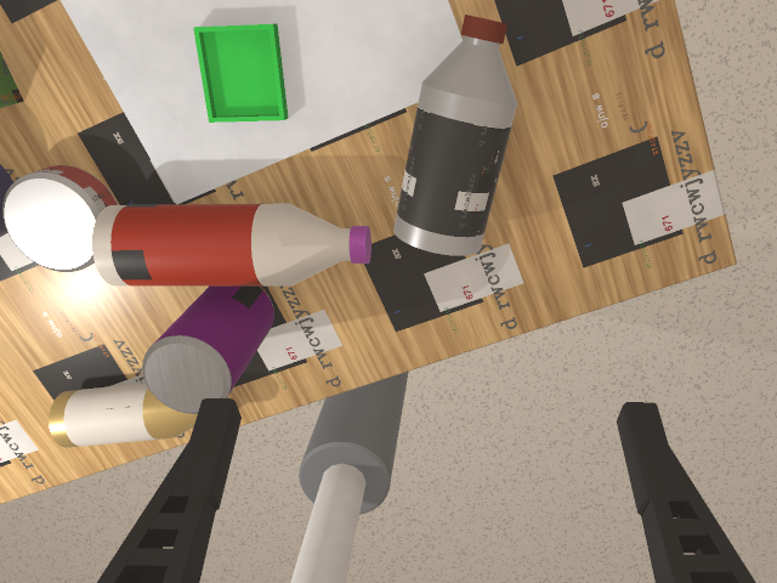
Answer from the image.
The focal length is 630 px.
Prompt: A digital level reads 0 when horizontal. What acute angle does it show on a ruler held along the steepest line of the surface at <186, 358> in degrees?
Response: 0

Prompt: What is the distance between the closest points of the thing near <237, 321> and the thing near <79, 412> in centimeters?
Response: 4.0

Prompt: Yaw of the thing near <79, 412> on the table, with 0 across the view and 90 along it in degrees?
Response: 10

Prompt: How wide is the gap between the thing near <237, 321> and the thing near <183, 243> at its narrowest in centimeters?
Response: 0.6

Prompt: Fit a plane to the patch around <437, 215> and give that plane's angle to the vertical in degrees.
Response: 83

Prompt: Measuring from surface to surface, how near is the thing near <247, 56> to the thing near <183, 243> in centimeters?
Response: 6.3

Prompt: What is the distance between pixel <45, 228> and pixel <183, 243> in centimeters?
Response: 13.1

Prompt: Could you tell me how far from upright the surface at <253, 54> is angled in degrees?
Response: 90

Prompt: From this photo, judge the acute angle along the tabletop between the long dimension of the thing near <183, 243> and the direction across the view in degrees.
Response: 3

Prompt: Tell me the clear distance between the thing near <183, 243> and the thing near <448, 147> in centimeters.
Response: 2.1

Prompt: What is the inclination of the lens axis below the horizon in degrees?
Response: 66

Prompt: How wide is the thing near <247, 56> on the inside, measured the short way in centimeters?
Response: 5.3

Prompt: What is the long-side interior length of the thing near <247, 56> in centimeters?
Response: 6.2

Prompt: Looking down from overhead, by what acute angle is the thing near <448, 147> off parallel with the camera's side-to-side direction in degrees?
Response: 80

